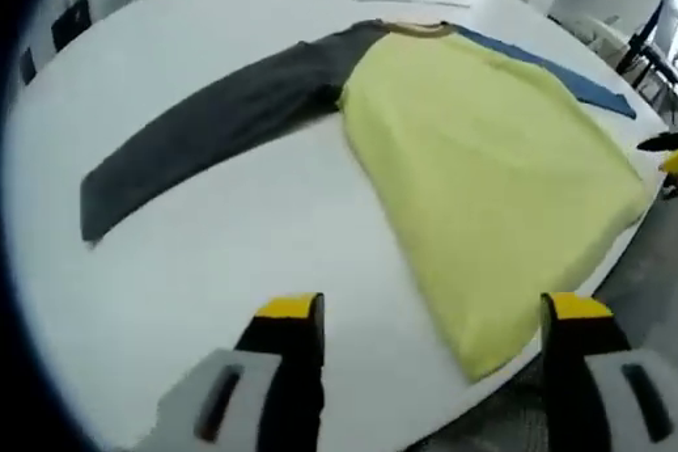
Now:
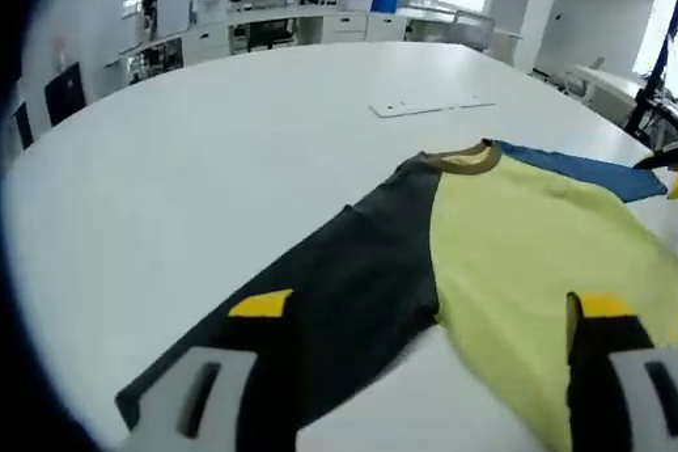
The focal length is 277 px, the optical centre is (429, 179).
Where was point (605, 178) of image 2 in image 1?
[561, 76]
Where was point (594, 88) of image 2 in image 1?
[603, 40]
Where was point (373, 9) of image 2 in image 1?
out of view
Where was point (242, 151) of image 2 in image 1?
[234, 18]
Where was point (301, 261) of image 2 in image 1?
[254, 70]
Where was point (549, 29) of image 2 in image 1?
out of view
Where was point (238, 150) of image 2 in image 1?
[231, 18]
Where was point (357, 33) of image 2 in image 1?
out of view
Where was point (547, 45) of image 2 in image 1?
out of view
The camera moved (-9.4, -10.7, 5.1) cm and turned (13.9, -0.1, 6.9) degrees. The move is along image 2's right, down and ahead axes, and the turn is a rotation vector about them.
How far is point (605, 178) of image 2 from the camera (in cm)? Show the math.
In image 1: (561, 76)
Lens distortion: too large to triangulate
Depth by eye: about 43.7 cm
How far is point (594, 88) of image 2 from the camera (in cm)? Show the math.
In image 1: (603, 40)
Lens distortion: too large to triangulate
Depth by eye: about 211.3 cm
